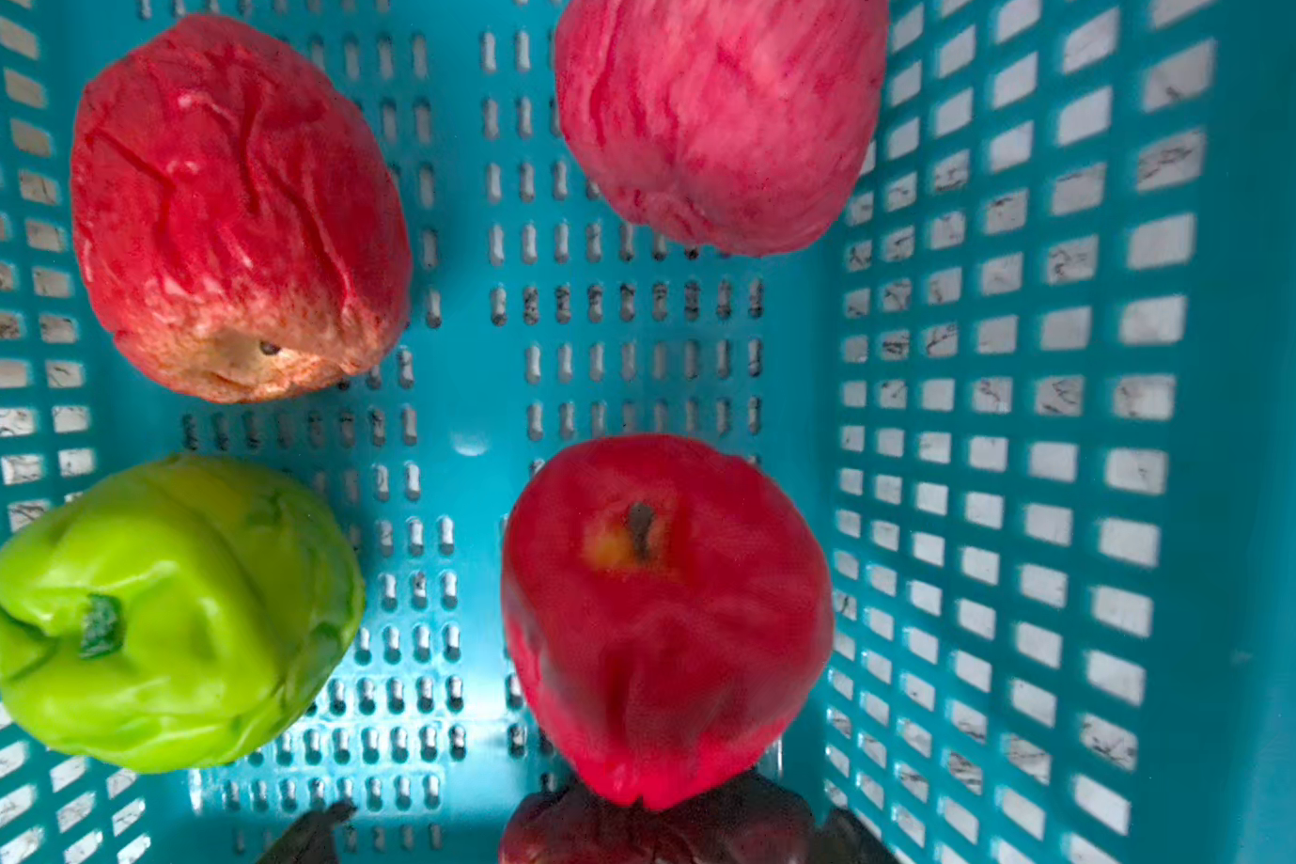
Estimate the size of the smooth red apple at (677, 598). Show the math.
Real size ≈ 6.5 cm
Edges: (520, 683), (809, 528)
Apparent size = √((809 − 520)² + (683 − 528)²) = 328 px
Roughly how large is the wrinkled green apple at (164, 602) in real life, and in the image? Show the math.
Real size ≈ 6.3 cm
Edges: (97, 485), (251, 752)
Apparent size = √((251 − 97)² + (752 − 485)²) = 308 px
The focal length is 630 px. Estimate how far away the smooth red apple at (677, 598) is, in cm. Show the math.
Depth = focal length × real size ÷ apparent size = 630 × 6.5 ÷ 328 = 12.5 cm
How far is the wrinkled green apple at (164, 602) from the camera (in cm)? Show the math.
Depth = focal length × real size ÷ apparent size = 630 × 6.3 ÷ 308 = 12.9 cm
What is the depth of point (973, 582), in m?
0.132
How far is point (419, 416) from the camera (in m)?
0.182
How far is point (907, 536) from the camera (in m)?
0.150
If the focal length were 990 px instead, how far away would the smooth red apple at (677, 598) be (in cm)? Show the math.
Depth = focal length × real size ÷ apparent size = 990 × 6.5 ÷ 328 = 19.6 cm
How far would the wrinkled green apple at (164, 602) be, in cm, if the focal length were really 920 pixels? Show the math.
Depth = focal length × real size ÷ apparent size = 920 × 6.3 ÷ 308 = 18.8 cm
